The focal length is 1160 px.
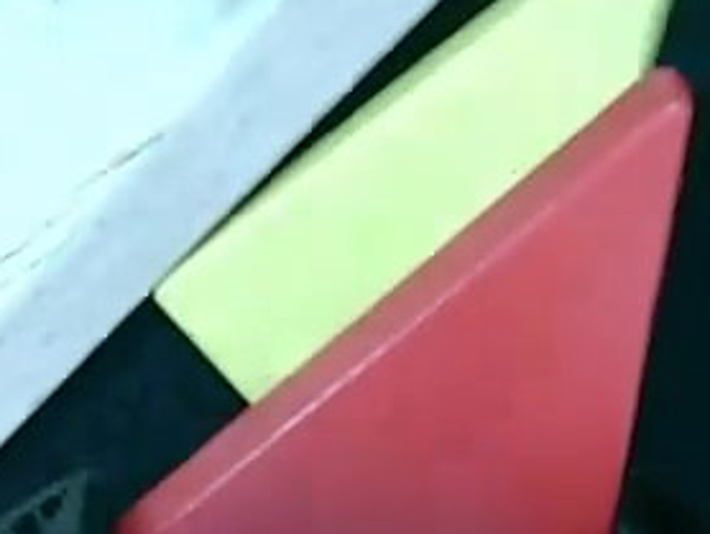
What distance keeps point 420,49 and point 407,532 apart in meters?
0.053

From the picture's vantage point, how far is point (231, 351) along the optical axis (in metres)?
0.139

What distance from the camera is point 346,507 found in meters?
0.123

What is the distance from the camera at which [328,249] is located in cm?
13.5

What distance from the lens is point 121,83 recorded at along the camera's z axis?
0.129 m

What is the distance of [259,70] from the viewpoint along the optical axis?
12.8 cm

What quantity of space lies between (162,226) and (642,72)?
0.056 meters

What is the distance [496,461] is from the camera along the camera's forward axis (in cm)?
12.2

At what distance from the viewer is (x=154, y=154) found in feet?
0.430

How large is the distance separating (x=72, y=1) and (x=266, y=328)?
0.043 meters

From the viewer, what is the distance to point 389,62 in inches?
5.17

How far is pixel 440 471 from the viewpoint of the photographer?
12.2cm

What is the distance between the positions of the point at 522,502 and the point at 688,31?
0.055 meters

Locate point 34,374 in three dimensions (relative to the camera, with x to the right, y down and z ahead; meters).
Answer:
(-0.040, 0.013, 0.141)

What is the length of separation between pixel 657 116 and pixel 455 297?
0.025m

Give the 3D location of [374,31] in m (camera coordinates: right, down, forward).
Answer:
(0.002, -0.025, 0.128)

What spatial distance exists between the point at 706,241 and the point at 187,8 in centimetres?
6.7

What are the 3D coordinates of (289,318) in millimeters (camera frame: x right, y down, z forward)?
(-8, 6, 137)
